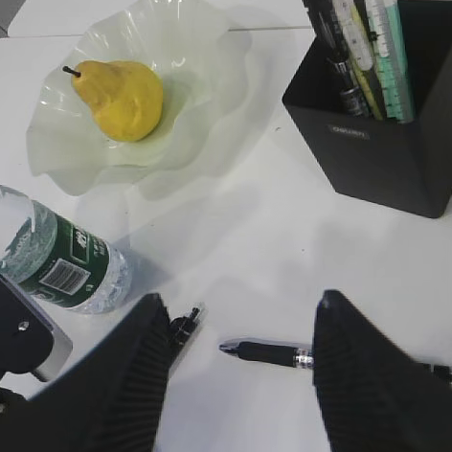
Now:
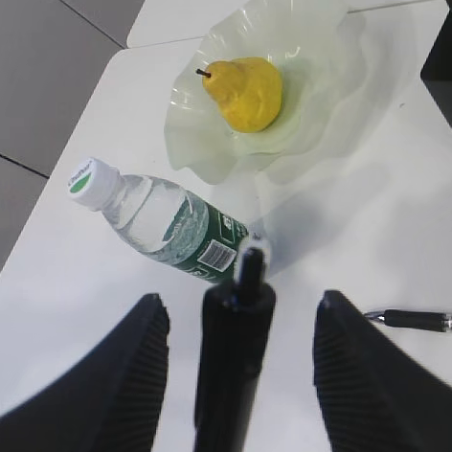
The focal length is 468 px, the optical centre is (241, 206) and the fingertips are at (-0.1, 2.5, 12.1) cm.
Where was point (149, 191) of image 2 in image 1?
out of view
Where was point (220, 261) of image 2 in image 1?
[69, 283]
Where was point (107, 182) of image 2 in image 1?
out of view
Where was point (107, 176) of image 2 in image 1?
out of view
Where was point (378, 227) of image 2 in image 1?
[244, 252]
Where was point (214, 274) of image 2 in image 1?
[61, 297]
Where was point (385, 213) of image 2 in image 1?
[251, 238]
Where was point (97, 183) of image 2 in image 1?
out of view
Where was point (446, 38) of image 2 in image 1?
[311, 65]
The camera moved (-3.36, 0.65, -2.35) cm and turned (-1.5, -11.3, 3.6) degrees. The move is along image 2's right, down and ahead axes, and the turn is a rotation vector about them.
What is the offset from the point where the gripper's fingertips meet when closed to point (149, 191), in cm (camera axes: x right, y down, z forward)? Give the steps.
Same point in image 1: out of view, so can't triangulate
Depth ~ 33.6 cm
Right of the camera = (x - centre x) * depth / focal length = (149 - 241) * 33.6 / 468 = -6.6 cm
Down from the camera = (y - centre y) * depth / focal length = (191 - 206) * 33.6 / 468 = -1.1 cm
From the fingertips = (right, down, depth) - fingertips = (-6.6, -1.1, 33.6) - (-0.1, 2.5, 12.1) = (-6.5, -3.6, 21.5) cm
Between the fingers? no
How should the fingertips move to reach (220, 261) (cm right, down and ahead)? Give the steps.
Same point in image 1: (69, 283)
Lens distortion: small
Without the rotation = (69, 283) rotated by (1.5, 11.3, -3.6) degrees = (173, 274)
Parallax in x = 173 - 220 = -47 px
Pixels from centre = 173 - 241 = -68 px
Depth = (focal length * move right - pixels from centre * move ahead) / parallax = (468 * (-3.36) - (-68) * (-2.35)) / (-47) = (-1572.48 - 159.8) / (-47) = -1732.28 / (-47) = 36.9 cm
Right of the camera = (x - centre x) * depth / focal length = (220 - 241) * 36.9 / 468 = -1.7 cm
Down from the camera = (y - centre y) * depth / focal length = (261 - 206) * 36.9 / 468 = 4.3 cm
From the fingertips = (right, down, depth) - fingertips = (-1.7, 4.3, 36.9) - (-0.1, 2.5, 12.1) = (-1.6, 1.8, 24.8) cm
Between the fingers? no
